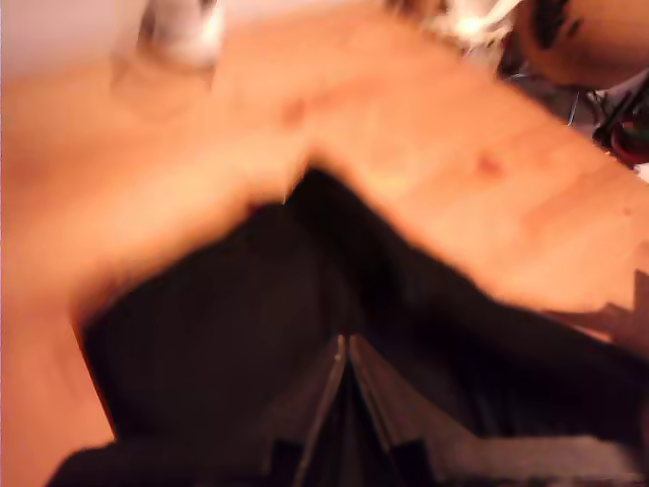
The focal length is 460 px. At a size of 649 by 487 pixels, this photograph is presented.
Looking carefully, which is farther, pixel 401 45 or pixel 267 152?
pixel 401 45

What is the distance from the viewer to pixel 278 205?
18.36 inches

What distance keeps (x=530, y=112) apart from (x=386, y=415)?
0.642 m

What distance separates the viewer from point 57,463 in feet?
0.973

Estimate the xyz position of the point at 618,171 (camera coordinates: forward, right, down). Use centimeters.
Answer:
(56.5, 34.5, -9.9)

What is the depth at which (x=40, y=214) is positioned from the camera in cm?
42.8

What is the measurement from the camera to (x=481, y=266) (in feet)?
1.461

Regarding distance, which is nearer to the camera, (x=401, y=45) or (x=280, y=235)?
(x=280, y=235)

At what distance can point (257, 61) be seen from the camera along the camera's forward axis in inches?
25.30

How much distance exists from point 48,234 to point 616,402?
500 mm

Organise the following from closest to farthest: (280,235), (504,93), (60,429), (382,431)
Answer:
(382,431)
(60,429)
(280,235)
(504,93)

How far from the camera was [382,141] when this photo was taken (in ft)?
1.826

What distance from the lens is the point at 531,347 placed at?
1.248 ft

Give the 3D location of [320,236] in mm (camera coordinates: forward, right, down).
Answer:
(427, -14, -15)

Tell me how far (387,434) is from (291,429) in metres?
0.017

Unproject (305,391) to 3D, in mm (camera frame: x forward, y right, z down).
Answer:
(97, -6, 29)

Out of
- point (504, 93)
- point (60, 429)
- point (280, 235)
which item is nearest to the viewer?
point (60, 429)

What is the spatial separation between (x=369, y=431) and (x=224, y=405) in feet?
0.824

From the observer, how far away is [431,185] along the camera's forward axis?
1.685ft

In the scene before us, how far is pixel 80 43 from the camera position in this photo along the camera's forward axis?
563mm

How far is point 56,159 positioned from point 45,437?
29.4 centimetres

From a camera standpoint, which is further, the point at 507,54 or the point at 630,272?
the point at 507,54

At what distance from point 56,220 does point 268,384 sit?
0.260m
